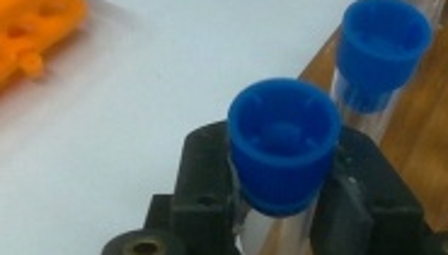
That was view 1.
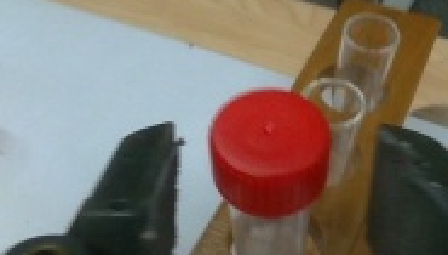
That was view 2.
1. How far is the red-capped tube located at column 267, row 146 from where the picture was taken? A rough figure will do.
Somewhere near 87 mm.
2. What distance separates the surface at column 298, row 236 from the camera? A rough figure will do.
It's roughly 105 mm from the lens.
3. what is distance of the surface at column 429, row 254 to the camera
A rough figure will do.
The camera is 75 mm from the surface at column 429, row 254.
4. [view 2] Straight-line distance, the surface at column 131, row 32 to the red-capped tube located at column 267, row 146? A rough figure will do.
Around 254 mm, point to point.
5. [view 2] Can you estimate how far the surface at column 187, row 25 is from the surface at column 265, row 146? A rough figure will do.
I'd say 287 mm.
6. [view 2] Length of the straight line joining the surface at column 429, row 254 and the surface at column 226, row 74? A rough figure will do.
228 mm or so.
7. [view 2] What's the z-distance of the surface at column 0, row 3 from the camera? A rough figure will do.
Looks like 355 mm.
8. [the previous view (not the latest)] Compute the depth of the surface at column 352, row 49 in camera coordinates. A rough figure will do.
It's roughly 86 mm from the lens.
